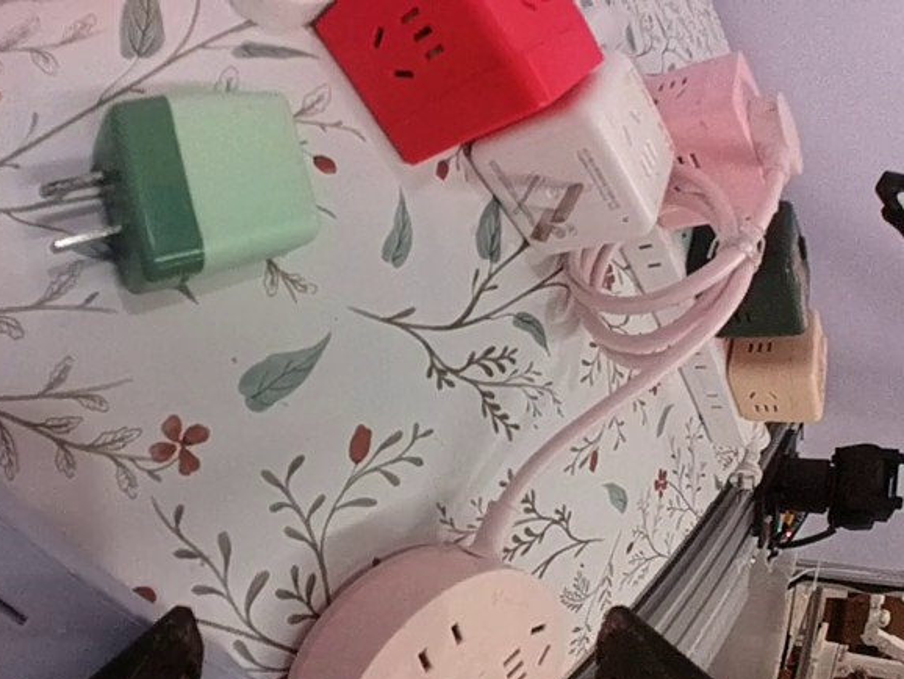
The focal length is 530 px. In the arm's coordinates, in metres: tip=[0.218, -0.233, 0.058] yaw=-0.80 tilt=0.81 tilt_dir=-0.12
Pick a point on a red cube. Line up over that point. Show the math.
Red cube: at (446, 71)
Going straight down, the gripper lands at: (268, 566)
Error right in the picture ≈ 0.032 m
Error up in the picture ≈ 0.138 m
Picture right, in the arm's axes = (cos(yaw), sin(yaw)) = (cos(-0.80), sin(-0.80)) = (0.697, -0.717)
Picture up, in the arm's axes = (-sin(yaw), cos(yaw)) = (0.717, 0.697)
Move = error right × picture right + error up × picture up = 0.032 × (0.697, -0.717) + 0.138 × (0.717, 0.697) = (0.121, 0.073) m
Goal = tip + move = (0.218, -0.233) + (0.121, 0.073) = (0.339, -0.160) m
Length of the move = √(0.121² + 0.073²) = 0.141 m
Lined up to begin with (within 0.02 m)? 0.141 ≥ 0.02, so no
